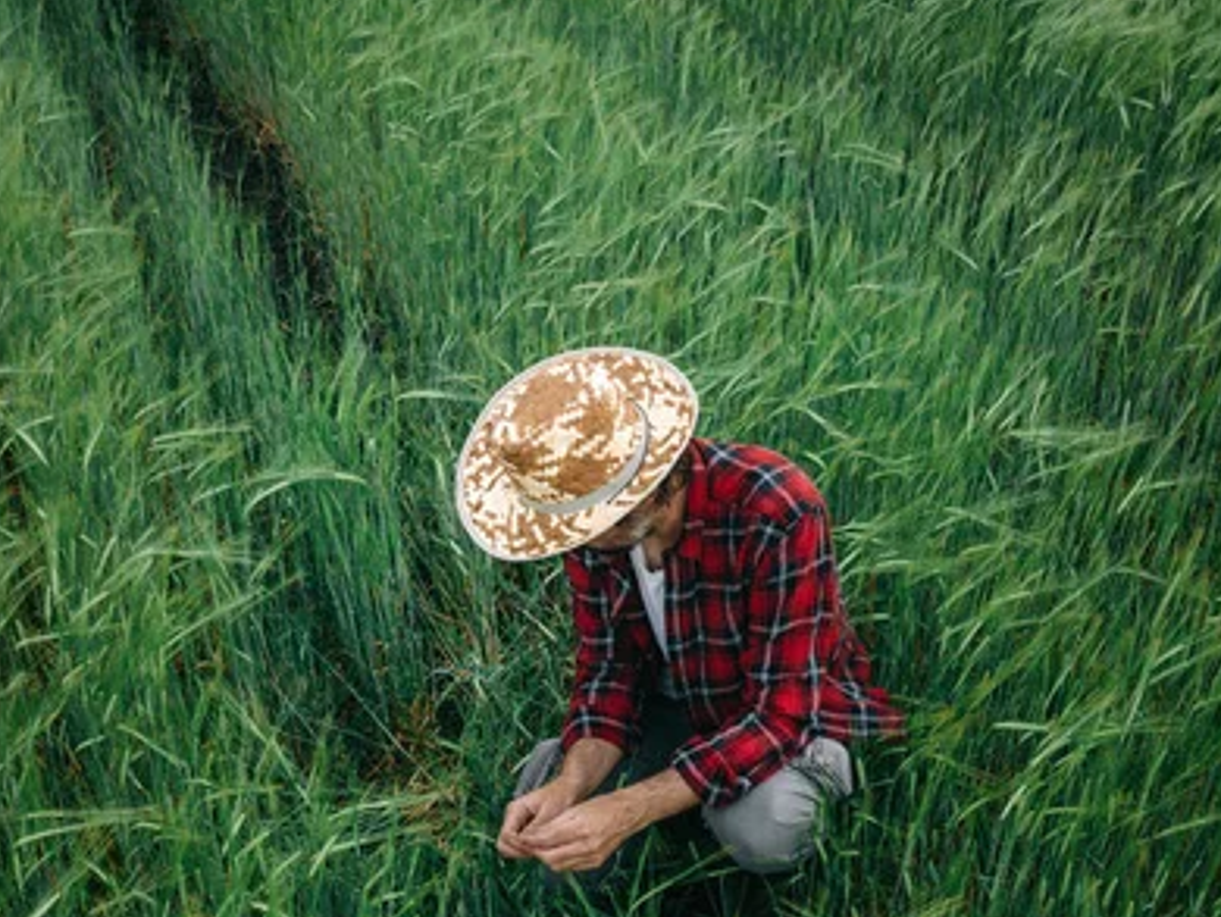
- In this image, is the man @ (671,618) narrower than 1 m? Return JSON.
- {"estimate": true}
- Please report the distance between the lens and the plaid shirt @ (727,630). Use m. Roughly is fine. Return JSON.
- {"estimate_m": 2.1}
- Give me the range from the camera to the straw hat @ (571,449). Use m. Roughly is fine. Return JSON.
- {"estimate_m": 1.9}
- How long do you think the hat brim is in m? Roughly is fine. Return JSON.
- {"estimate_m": 0.4}
